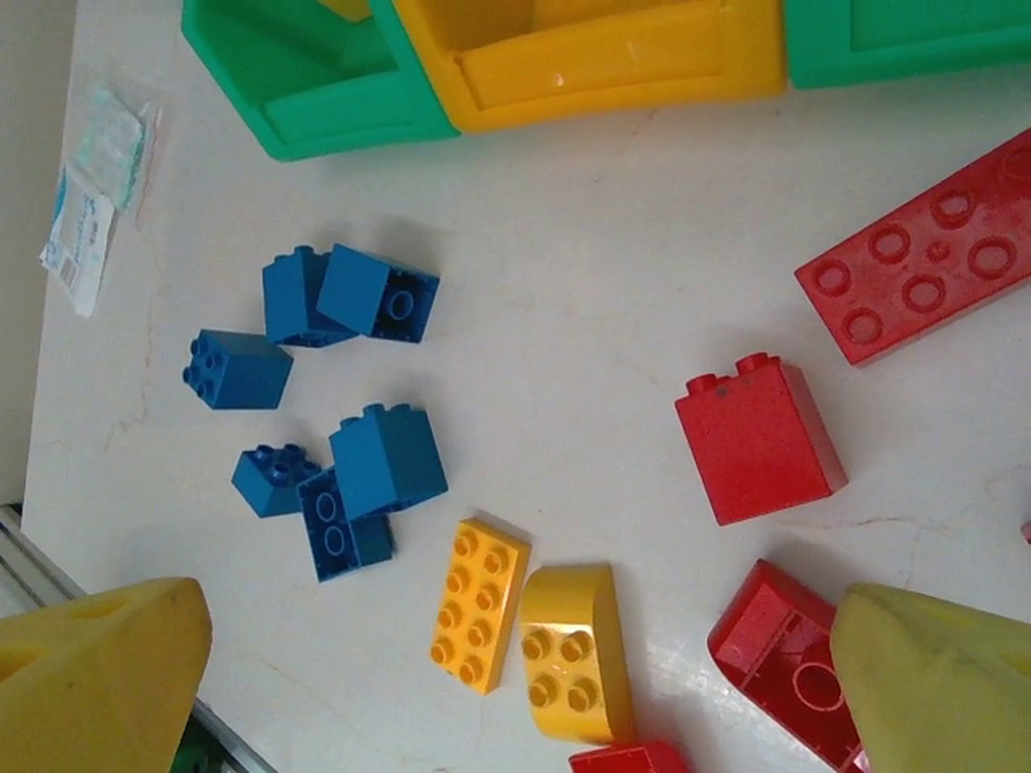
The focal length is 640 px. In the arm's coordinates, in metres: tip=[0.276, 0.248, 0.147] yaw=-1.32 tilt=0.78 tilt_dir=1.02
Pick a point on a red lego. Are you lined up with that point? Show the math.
Red lego: pixel (951, 250)
Spot straight below the gripper: (726, 524)
Error right in the picture ~ 0.055 m
Error up in the picture ~ 0.072 m
Picture right, in the arm's axes = (cos(yaw), sin(yaw)) = (cos(-1.32), sin(-1.32)) = (0.248, -0.969)
Picture up, in the arm's axes = (-sin(yaw), cos(yaw)) = (0.969, 0.248)
Move = error right * picture right + error up * picture up = 0.055 * (0.248, -0.969) + 0.072 * (0.969, 0.248) = (0.083, -0.035) m
New position = tip + move = (0.276, 0.248) + (0.083, -0.035) = (0.359, 0.213) m
Distance to move = sqrt(0.083**2 + (-0.035)**2) = 0.090 m
Lined up (within 0.02 m)? 0.090 >= 0.02, so no
